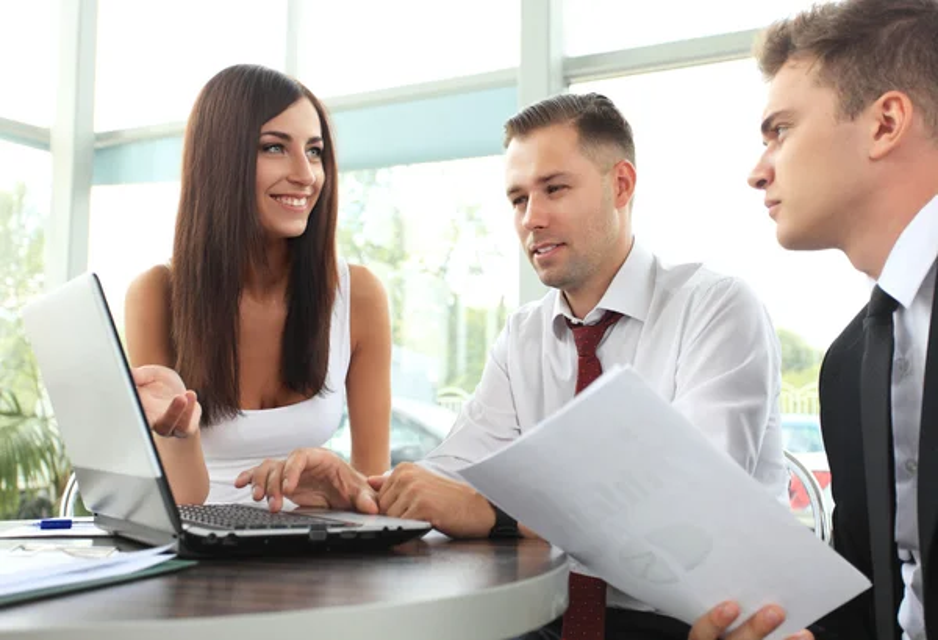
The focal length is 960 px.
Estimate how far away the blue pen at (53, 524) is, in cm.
144.6
